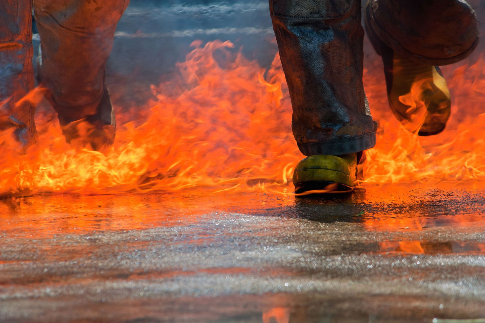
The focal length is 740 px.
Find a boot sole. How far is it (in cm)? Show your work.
Position in the image: (320, 188)
Edges: (295, 188), (353, 187)
Apparent span = √((353 - 295)² + (188 - 187)²) = 58 px
Actual span ≈ 10.0 cm
Depth = focal length × actual span / apparent span = 740 × 10.0 / 58 = 127.6 cm
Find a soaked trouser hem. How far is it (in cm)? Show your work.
Position in the image: (339, 145)
Edges: (300, 150), (375, 141)
Apparent span = √((375 - 300)² + (150 - 141)²) = 76 px
Actual span ≈ 13.5 cm
Depth = focal length × actual span / apparent span = 740 × 13.5 / 76 = 131.4 cm
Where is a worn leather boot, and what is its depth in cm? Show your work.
Position in the image: (325, 174)
Edges: (293, 179), (356, 169)
Apparent span = √((356 - 293)² + (179 - 169)²) = 64 px
Actual span ≈ 11.1 cm
Depth = focal length × actual span / apparent span = 740 × 11.1 / 64 = 128.3 cm
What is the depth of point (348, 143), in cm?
132.7
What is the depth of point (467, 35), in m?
1.63
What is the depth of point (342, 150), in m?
1.32
